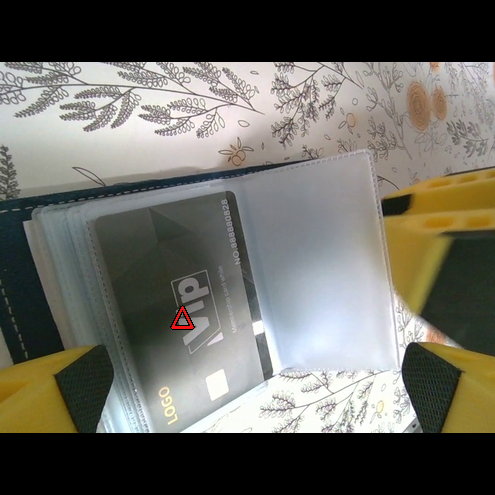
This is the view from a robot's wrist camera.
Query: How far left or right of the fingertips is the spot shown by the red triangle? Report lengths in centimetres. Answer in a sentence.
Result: It's 2.8 cm to the left.
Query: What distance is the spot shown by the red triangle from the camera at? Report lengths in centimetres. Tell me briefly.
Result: 11.5 cm or so.
